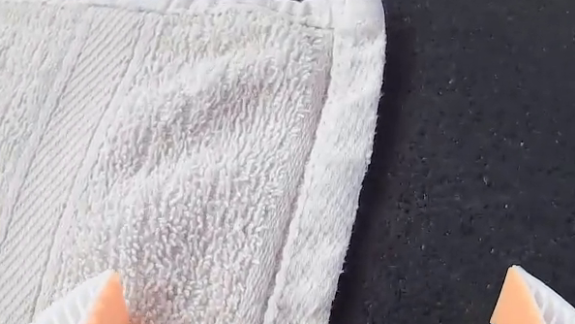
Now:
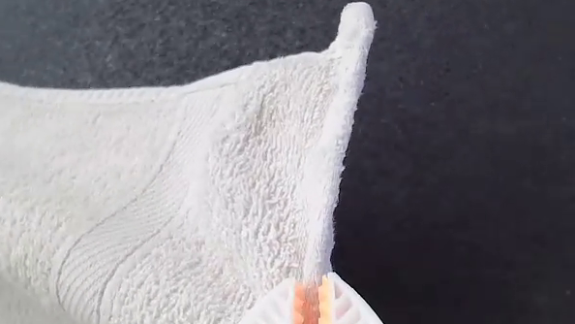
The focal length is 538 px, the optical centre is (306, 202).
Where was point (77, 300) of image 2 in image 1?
out of view
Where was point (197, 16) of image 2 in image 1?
out of view
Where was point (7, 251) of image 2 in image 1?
out of view
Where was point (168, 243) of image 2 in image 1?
out of view
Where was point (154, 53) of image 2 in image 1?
out of view
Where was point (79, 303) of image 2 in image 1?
out of view
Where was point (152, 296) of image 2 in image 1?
out of view
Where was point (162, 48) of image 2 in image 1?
out of view
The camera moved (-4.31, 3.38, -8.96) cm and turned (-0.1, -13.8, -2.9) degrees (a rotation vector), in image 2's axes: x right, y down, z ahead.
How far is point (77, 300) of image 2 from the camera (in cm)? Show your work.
Match in image 1: out of view, so can't triangulate
Estimated depth ≈ 20.5 cm
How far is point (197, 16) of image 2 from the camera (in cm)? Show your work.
Match in image 1: out of view, so can't triangulate
Estimated depth ≈ 26.9 cm
